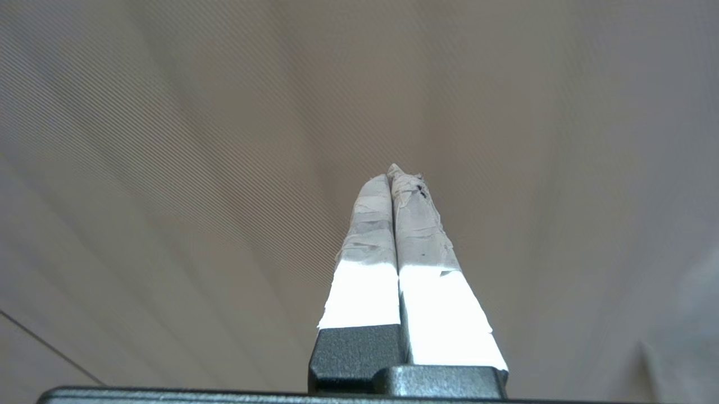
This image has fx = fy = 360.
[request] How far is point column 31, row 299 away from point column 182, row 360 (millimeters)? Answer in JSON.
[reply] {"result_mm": 119}
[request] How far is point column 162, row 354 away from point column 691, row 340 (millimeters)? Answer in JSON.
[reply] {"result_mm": 467}
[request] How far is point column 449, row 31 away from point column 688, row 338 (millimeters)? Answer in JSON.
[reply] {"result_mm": 359}
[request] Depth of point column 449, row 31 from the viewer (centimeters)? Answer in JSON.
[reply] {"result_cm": 16.4}
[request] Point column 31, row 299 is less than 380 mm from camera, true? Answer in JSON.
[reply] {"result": true}
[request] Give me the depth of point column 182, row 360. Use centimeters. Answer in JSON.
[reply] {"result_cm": 30.8}
